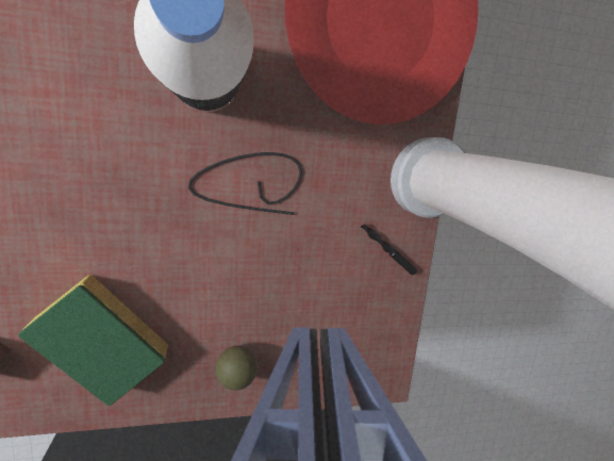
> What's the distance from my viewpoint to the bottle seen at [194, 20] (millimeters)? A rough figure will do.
145 millimetres.
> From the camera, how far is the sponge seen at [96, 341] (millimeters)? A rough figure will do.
345 millimetres.
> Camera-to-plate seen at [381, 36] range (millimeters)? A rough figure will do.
362 millimetres.
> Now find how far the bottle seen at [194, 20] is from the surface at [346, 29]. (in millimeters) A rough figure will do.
252 millimetres.
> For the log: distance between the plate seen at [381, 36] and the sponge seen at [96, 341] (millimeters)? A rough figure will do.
417 millimetres.
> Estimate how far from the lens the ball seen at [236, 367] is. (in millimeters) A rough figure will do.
377 millimetres.
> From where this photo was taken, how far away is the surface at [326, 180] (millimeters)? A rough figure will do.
392 millimetres.
